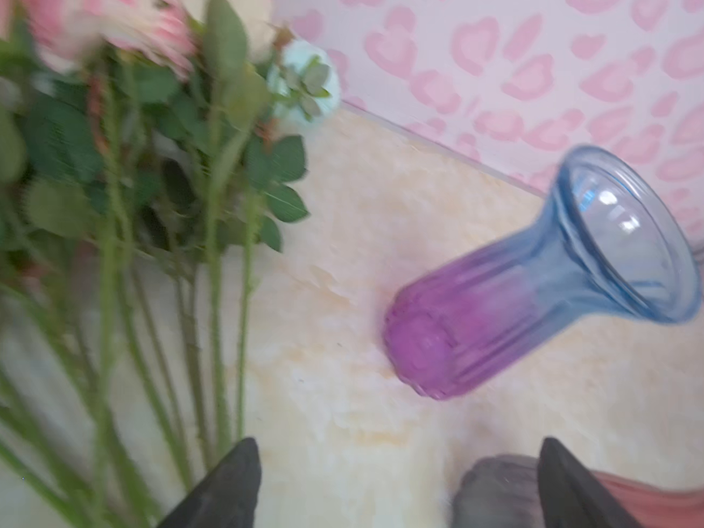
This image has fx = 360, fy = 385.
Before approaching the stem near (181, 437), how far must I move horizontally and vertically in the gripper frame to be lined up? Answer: 14.3 cm left, 12.2 cm down.
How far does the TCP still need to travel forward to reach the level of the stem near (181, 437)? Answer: 9.9 cm.
